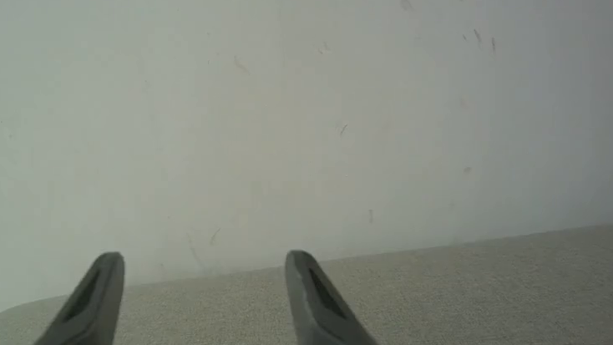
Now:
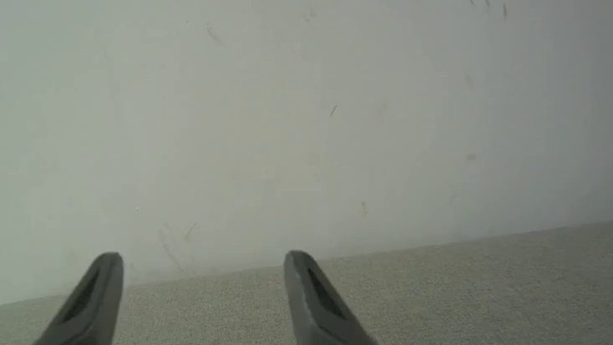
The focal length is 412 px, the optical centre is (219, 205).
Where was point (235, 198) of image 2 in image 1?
[257, 206]
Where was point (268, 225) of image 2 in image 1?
[286, 230]
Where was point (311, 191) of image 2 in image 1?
[325, 200]
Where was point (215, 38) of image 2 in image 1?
[241, 67]
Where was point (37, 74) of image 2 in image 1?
[86, 97]
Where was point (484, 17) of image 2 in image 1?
[475, 48]
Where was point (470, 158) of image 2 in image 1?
[467, 170]
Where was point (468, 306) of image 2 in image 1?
[457, 292]
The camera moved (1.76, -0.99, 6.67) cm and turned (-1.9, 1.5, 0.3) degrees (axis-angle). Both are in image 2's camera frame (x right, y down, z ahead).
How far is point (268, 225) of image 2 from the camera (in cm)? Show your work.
Same point in image 1: (286, 230)
Lens distortion: small
Corrected for the turn = (286, 230) rotated by (1.9, -1.5, -0.3) degrees = (275, 216)
Shift in y = 216 - 225 = -9 px, too small to triangulate
Depth ≈ 54.1 cm
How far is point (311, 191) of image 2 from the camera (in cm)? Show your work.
Same point in image 1: (325, 200)
Lens distortion: small
Corrected for the turn = (325, 200) rotated by (1.9, -1.5, -0.3) degrees = (314, 186)
Shift in y = 186 - 191 = -5 px, too small to triangulate
Depth ≈ 51.5 cm
